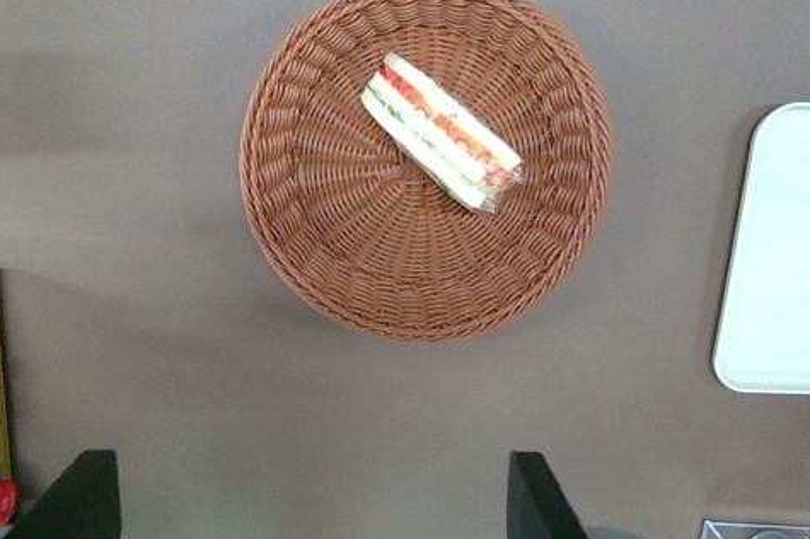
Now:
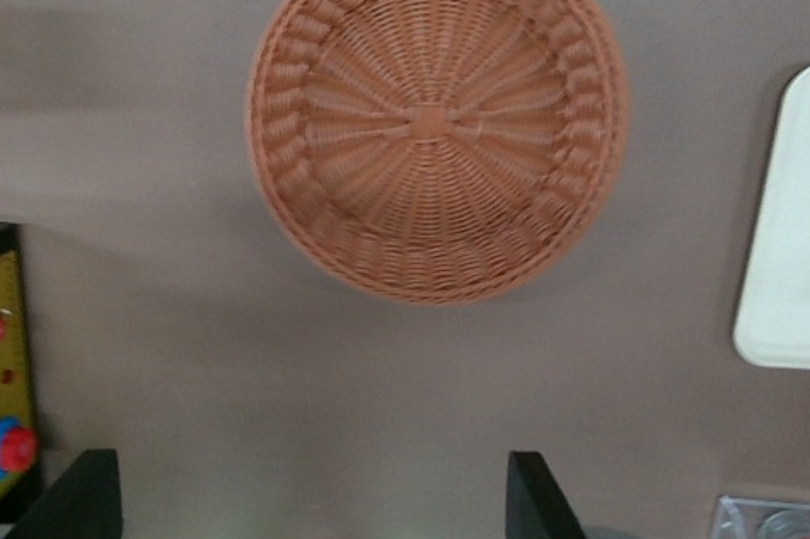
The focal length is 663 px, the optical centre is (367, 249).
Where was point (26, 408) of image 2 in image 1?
[6, 459]
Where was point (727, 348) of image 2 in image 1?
[707, 376]
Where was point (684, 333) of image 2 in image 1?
[667, 363]
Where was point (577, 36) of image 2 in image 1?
[562, 81]
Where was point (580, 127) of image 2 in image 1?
[566, 167]
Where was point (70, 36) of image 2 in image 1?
[56, 79]
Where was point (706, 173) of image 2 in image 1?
[684, 209]
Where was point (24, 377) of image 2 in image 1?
[5, 427]
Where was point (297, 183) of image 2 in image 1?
[290, 224]
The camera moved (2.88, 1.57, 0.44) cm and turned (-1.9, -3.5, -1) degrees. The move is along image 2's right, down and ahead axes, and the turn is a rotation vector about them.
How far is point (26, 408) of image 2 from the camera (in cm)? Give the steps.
Match in image 1: (6, 459)
Lens distortion: small
Without the rotation = (6, 459) rotated by (1.9, 3.5, 1) degrees = (57, 423)
Parallax in x = 57 - 26 = 31 px
Pixels from centre = 57 - 367 = -310 px
Depth = (focal length · move right - pixels from centre · move ahead) / parallax = (663 · 2.88 - (-310) · 0.44) / 31 = (1909.44 - (-136.4)) / 31 = 2045.84 / 31 = 66.0 cm
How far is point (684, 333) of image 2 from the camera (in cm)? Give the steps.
Match in image 1: (667, 363)
Lens distortion: small
Without the rotation = (667, 363) rotated by (1.9, 3.5, 1) degrees = (714, 349)
Parallax in x = 714 - 684 = 30 px
Pixels from centre = 714 - 367 = 347 px
Depth = (focal length · move right - pixels from centre · move ahead) / parallax = (663 · 2.88 - 347 · 0.44) / 30 = (1909.44 - 152.68) / 30 = 1756.76 / 30 = 58.6 cm
